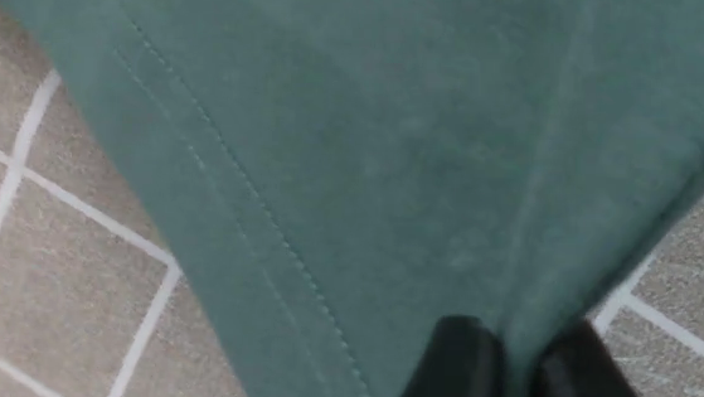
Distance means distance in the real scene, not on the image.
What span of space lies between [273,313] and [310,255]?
0.02m

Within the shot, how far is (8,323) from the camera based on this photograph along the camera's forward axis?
0.26 meters

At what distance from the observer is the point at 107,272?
248mm

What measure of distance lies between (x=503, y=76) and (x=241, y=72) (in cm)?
4.9

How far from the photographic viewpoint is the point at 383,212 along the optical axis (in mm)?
208

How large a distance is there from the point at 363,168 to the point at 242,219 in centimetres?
2.8

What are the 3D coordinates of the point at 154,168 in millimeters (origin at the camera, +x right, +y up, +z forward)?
(-37, 6, 224)

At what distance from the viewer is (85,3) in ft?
0.71

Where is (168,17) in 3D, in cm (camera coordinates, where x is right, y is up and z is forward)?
(-3.3, 3.3, 21.0)

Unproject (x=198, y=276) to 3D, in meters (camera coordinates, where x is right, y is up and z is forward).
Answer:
(-0.030, -0.015, 0.229)

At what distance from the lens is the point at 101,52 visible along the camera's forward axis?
218 mm

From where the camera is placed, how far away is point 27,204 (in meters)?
0.25

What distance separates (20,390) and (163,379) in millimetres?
39

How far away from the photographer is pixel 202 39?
0.686ft

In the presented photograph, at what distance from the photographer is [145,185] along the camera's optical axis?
0.743 feet

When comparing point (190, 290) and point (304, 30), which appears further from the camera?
point (190, 290)

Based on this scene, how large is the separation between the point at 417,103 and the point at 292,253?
1.59 inches

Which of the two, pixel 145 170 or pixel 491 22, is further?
pixel 145 170

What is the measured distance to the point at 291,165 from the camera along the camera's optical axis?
212 millimetres

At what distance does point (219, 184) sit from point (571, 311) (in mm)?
114
